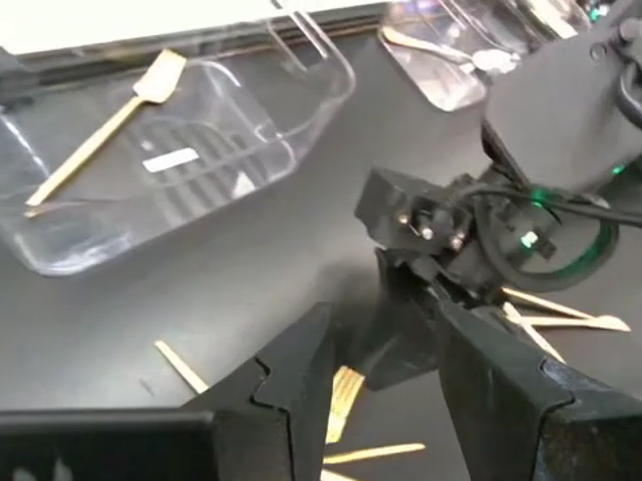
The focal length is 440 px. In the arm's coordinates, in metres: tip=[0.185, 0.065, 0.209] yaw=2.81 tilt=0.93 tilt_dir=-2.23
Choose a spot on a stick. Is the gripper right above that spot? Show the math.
Stick: at (174, 361)
Spot straight below the gripper: (228, 427)
Error right in the image ~ -0.041 m
Error up in the image ~ 0.040 m
Image right, in the arm's axes = (cos(yaw), sin(yaw)) = (cos(2.81), sin(2.81)) = (-0.946, 0.326)
Image up, in the arm's axes = (-sin(yaw), cos(yaw)) = (-0.326, -0.946)
Move = error right * image right + error up * image up = -0.041 * (-0.946, 0.326) + 0.040 * (-0.326, -0.946) = (0.026, -0.051) m
New position = tip + move = (0.185, 0.065) + (0.026, -0.051) = (0.211, 0.014) m
Distance to move = sqrt(0.026**2 + (-0.051)**2) = 0.057 m
Lined up (within 0.02 m)? 0.057 >= 0.02, so no
